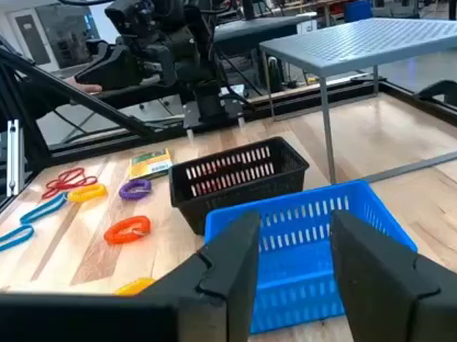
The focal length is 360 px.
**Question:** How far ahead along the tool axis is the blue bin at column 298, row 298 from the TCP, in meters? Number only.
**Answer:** 0.106

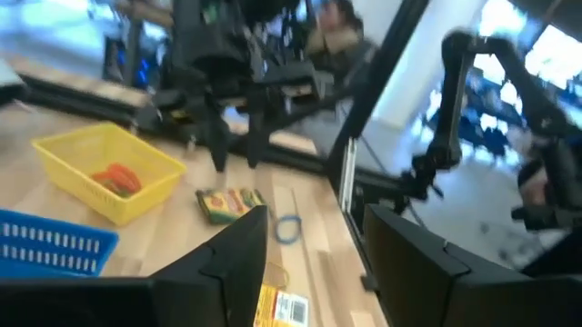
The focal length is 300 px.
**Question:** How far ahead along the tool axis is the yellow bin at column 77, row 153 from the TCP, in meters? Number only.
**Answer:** 0.298

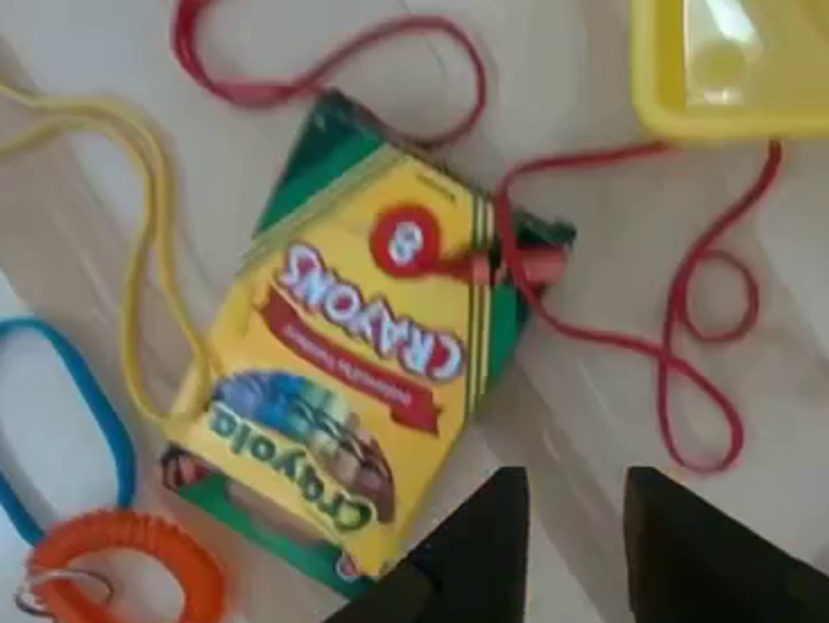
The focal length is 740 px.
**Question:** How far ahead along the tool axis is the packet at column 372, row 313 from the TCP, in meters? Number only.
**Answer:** 0.076

